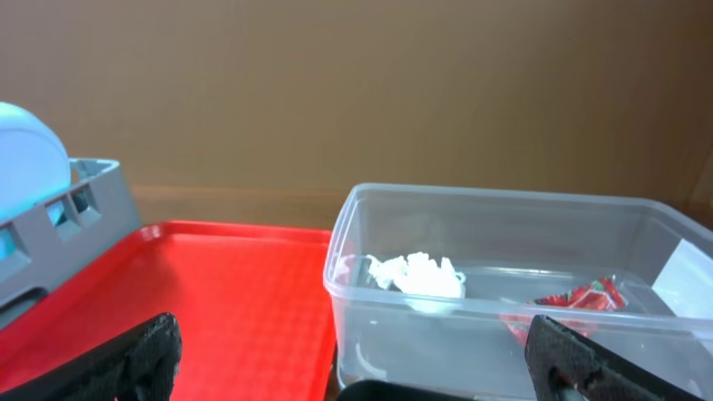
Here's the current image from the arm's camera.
Operator: By how much, and which way, is the tub at (489, 323) off to the side of the gripper?
Robot: right: 8.5 centimeters
Operator: Along the approach direction, how far must the gripper still advance to reach the tub at (489, 323)?
Robot: 10.3 centimeters
